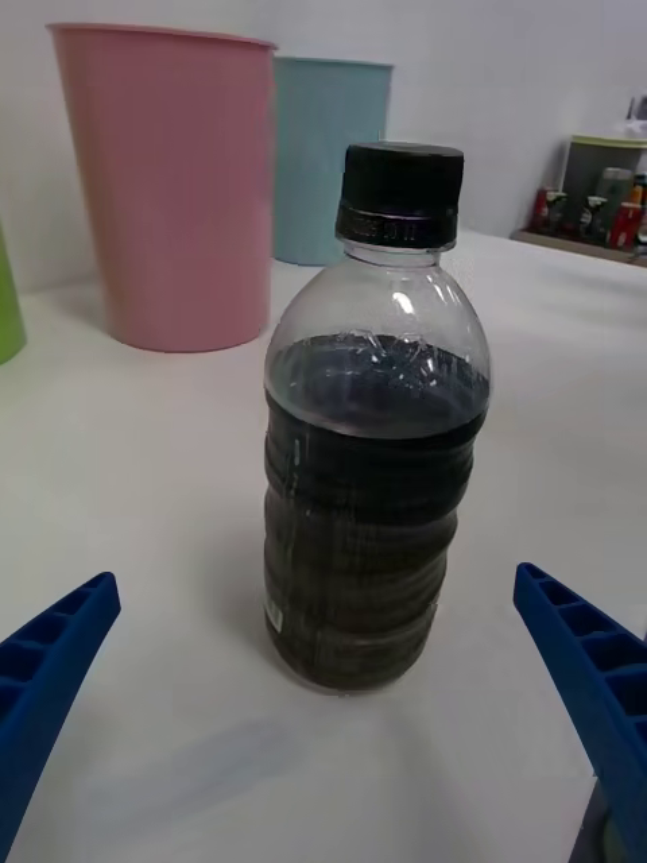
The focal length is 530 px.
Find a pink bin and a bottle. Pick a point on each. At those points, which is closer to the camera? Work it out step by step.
Pink bin: pixel (170, 181), depth: about 38.3 cm
Bottle: pixel (375, 433), depth: about 13.9 cm
Depths: 13.9 < 38.3
Answer: bottle
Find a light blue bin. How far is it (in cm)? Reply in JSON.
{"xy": [328, 157], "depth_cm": 61.7}
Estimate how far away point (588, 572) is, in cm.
26.1
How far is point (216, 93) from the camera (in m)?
0.361
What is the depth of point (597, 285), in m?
0.681
